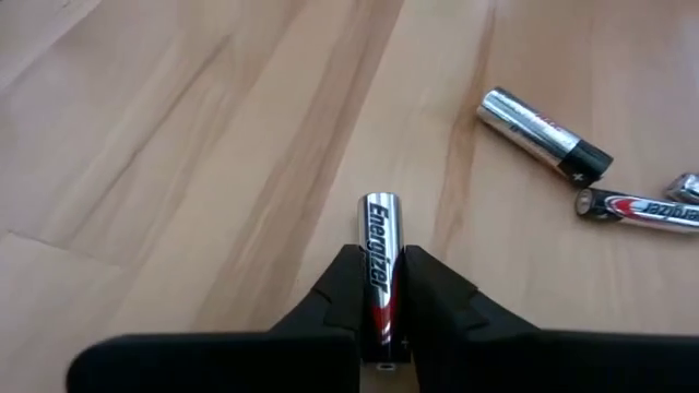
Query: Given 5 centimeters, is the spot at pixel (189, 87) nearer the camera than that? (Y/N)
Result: N
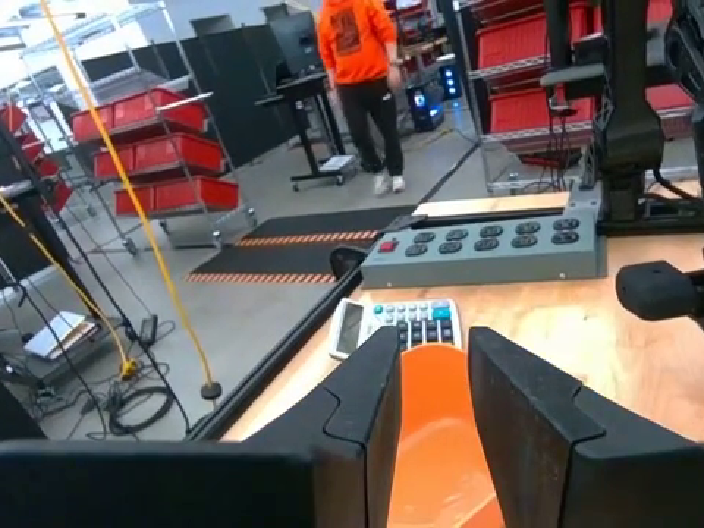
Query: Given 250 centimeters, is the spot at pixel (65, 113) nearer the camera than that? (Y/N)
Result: N
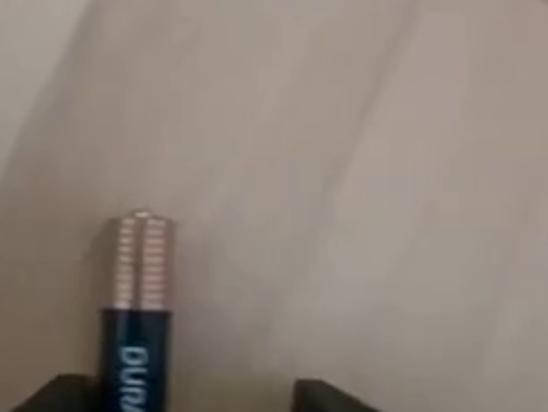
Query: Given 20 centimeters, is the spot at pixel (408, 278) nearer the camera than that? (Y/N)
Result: Y
